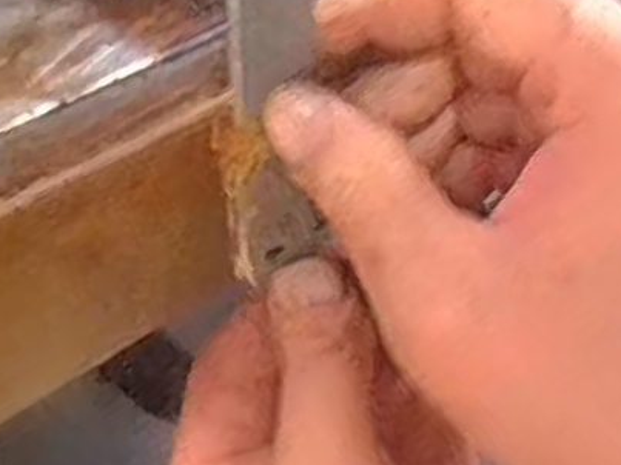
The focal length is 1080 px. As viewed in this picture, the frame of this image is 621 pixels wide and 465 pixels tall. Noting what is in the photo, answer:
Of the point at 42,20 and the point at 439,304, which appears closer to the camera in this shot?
the point at 439,304

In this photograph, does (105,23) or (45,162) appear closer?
(45,162)

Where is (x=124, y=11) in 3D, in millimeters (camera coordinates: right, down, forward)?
(-48, -57, 275)

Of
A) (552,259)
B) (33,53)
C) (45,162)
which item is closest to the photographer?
(552,259)

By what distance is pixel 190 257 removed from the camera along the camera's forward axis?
0.243m

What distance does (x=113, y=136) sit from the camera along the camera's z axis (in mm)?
226

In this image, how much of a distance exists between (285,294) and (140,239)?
40mm

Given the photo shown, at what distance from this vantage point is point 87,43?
0.857 feet

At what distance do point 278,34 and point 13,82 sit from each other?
0.066 m

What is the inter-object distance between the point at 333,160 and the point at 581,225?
0.180ft

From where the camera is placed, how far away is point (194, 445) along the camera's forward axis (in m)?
0.277

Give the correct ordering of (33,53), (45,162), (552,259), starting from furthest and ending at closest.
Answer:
(33,53)
(45,162)
(552,259)

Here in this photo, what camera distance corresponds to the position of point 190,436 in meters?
0.278

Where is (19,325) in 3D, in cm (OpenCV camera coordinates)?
(-5.8, 1.8, 21.8)

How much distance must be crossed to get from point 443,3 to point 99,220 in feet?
0.267

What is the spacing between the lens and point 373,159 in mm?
221

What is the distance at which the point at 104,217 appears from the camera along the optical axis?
220 mm

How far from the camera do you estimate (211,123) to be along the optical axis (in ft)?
0.757

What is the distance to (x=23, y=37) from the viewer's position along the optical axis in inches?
10.53

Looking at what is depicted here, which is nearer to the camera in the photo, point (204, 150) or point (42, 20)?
point (204, 150)

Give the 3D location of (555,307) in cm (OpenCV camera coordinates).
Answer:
(4.5, 1.4, 19.7)

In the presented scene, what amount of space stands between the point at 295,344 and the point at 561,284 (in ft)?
0.241
